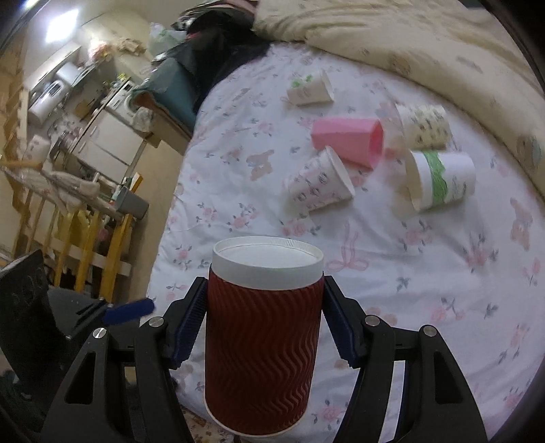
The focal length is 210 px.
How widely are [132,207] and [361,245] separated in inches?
61.83

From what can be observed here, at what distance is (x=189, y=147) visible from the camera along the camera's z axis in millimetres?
464

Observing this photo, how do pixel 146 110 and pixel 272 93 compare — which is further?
pixel 146 110

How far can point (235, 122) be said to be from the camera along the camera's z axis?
42.9 cm

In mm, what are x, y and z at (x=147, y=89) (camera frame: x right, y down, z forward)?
(-297, -348, 389)

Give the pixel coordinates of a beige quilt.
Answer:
[408,41]

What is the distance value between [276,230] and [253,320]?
20.5cm

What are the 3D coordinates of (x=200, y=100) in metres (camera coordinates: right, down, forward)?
(-0.192, -0.381, 0.535)

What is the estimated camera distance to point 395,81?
0.884ft

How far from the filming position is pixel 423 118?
0.174 m

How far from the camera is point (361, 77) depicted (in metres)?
0.320

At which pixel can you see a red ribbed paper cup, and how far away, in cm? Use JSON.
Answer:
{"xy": [264, 344], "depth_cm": 8.3}

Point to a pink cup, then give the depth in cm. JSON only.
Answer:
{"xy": [347, 141], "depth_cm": 23.5}

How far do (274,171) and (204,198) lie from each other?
13.9 centimetres

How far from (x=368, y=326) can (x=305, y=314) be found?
0.029 meters

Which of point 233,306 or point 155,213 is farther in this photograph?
point 155,213

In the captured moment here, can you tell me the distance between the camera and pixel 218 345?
0.091m

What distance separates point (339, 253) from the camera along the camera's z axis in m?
0.233

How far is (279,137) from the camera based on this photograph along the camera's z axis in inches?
13.90

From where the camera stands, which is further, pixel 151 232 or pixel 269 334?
pixel 151 232
